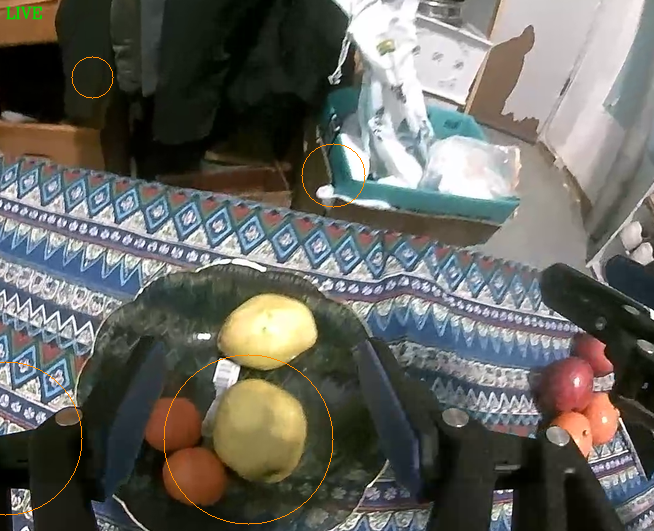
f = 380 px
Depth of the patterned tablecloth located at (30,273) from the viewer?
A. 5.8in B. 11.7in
B
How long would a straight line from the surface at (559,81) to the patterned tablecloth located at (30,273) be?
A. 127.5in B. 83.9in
B
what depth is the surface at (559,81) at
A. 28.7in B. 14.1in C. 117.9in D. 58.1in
D
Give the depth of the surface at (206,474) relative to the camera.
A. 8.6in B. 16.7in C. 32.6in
A
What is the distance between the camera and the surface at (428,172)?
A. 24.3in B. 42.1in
A
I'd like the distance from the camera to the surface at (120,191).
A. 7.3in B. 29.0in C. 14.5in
C
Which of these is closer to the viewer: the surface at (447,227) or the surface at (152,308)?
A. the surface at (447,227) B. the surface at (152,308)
B
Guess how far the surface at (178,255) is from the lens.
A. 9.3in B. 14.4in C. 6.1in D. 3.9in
B
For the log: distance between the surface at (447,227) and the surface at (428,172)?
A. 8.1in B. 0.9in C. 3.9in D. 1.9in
C
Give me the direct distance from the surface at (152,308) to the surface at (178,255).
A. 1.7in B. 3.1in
B
